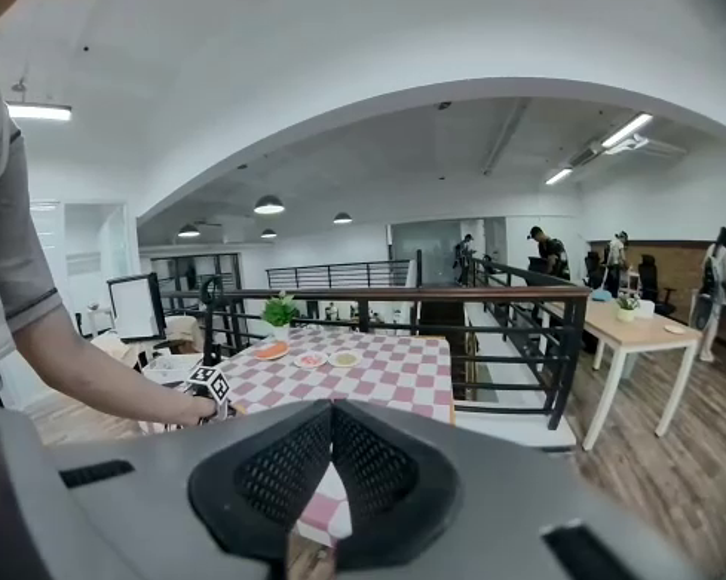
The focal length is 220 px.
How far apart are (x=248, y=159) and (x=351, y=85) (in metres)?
1.06

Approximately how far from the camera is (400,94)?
3.539ft

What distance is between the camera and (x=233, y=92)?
4.671 ft

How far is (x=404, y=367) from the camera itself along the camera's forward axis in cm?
89.8

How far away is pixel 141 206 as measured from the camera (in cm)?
221.0

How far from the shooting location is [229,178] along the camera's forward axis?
14.622 feet

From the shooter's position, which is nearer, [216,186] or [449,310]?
[216,186]

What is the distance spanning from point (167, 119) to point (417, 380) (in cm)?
381.9

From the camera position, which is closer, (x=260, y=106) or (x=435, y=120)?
(x=260, y=106)

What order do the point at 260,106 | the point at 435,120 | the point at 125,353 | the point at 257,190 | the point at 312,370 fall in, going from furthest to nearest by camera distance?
1. the point at 257,190
2. the point at 435,120
3. the point at 260,106
4. the point at 125,353
5. the point at 312,370

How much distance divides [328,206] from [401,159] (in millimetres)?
2885

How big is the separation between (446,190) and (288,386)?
651.2cm

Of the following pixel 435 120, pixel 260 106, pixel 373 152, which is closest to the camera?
pixel 260 106

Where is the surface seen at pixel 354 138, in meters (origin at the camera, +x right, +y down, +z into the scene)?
(-0.101, -2.836, 3.765)

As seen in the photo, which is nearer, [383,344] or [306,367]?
[306,367]

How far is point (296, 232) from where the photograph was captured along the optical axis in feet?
23.86

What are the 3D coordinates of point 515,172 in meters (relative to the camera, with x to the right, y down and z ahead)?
(4.224, -3.147, 5.237)

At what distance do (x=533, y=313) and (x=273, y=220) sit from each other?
25.186 ft

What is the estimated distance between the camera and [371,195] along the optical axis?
20.969 ft

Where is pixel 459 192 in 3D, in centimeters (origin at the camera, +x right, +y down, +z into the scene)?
(268.5, -266.3, 577.1)

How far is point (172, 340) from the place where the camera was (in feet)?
4.26

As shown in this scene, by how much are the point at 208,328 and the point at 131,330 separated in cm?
66.7

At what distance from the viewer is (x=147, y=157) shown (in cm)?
206.5
